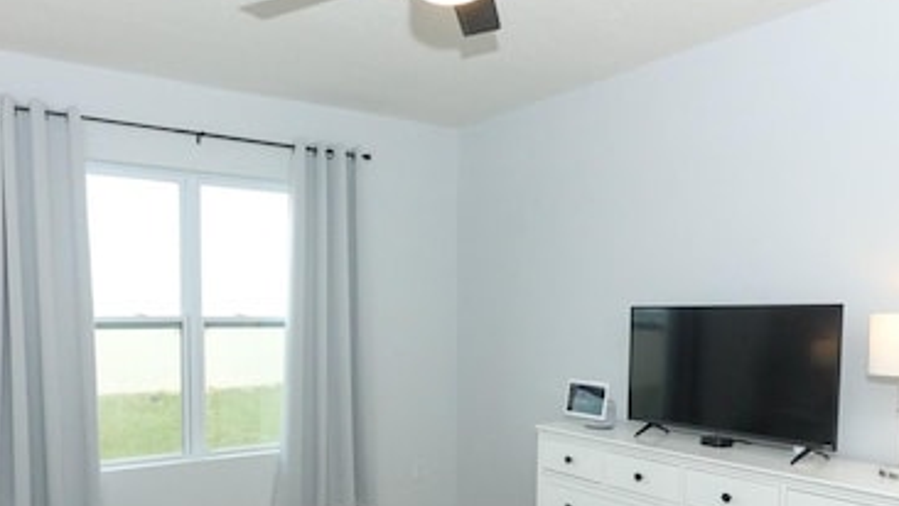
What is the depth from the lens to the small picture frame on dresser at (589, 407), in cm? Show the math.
Edge pixels: (564, 405), (614, 405)
Physical span parallel to the image plane ≈ 24.3 cm
Span in pixels = 614 − 564 = 50 px
Focal length ≈ 770 px
Depth = focal length × physical span / span in pixels = 770 × 24.3 / 50 = 374.2 cm
